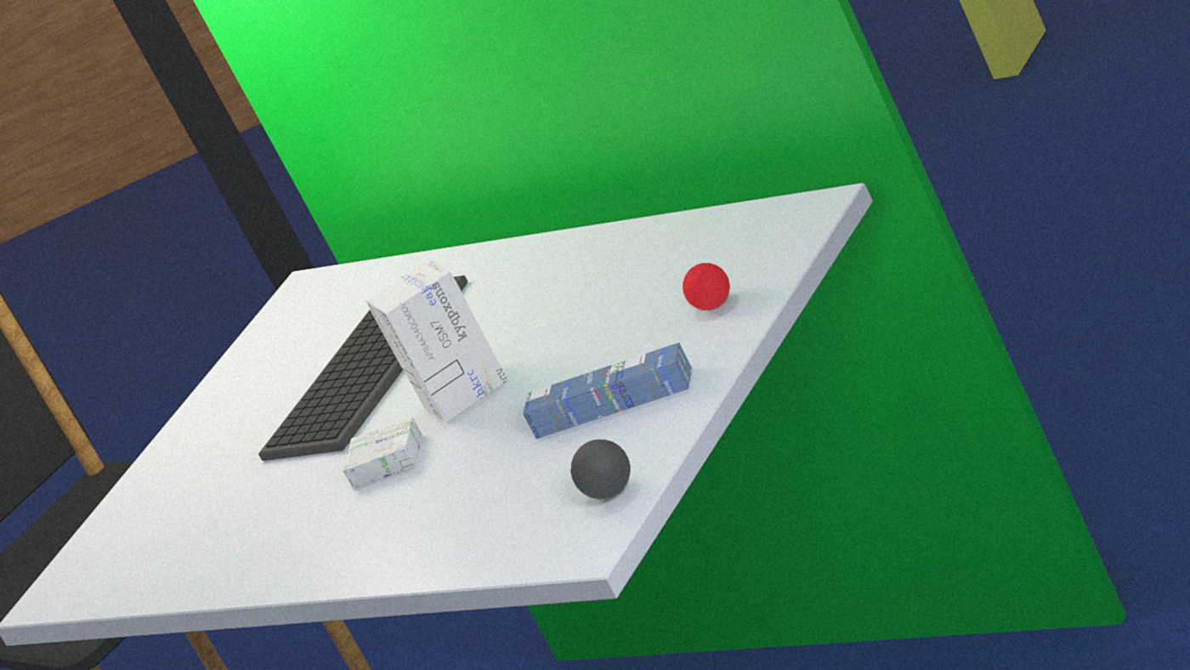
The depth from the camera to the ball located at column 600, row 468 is 12 ft.
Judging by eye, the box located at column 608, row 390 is 13 ft from the camera.
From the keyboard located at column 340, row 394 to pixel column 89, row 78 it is 11 ft.
